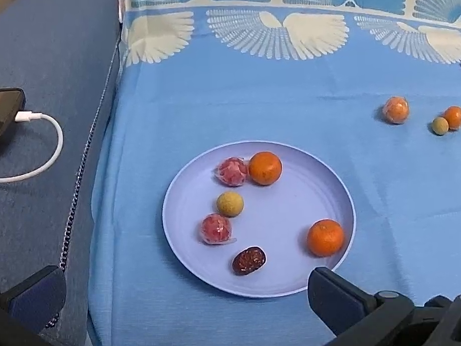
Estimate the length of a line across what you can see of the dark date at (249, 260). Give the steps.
Real span ≈ 3.5 cm
Endpoints: (231, 269), (264, 253)
Span in pixels = √((264 - 231)² + (269 - 253)²) = 37 px
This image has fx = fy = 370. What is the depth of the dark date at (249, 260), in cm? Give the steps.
Distance = focal length · real span / span in pixels = 370 · 3.5 / 37 = 35.0 cm
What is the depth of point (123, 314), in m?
0.328
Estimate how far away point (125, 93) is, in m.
0.551
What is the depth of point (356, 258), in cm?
34.8
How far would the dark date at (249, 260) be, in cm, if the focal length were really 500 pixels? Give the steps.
Distance = focal length · real span / span in pixels = 500 · 3.5 / 37 = 47.3 cm
